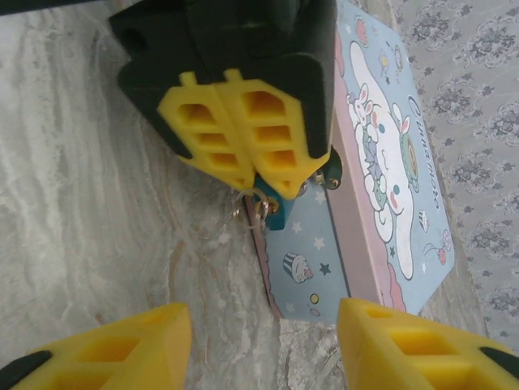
[request] Sideways adjustment for the cartoon-printed tin box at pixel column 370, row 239 (m)? Digits only. Count right as positive.
[reply] 0.050
[request] What's the camera depth reading for the cartoon-printed tin box (m)? Digits only.
[reply] 0.146
